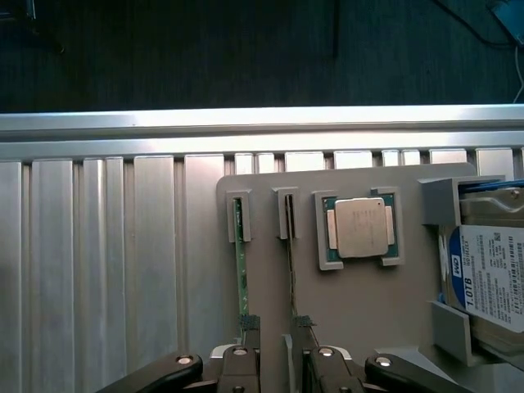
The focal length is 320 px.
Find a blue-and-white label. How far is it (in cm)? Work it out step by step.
Position in the image: (486, 254)
Edges: (485, 226), (485, 318)
Size in pixels = 318 - 226 = 92 px
Actual size ≈ 5.9 cm
Distance = focal length · actual size / size in pixels = 320 · 5.9 / 92 = 20.5 cm
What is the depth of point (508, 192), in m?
0.179
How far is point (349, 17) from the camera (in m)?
1.155
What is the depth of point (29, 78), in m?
1.074
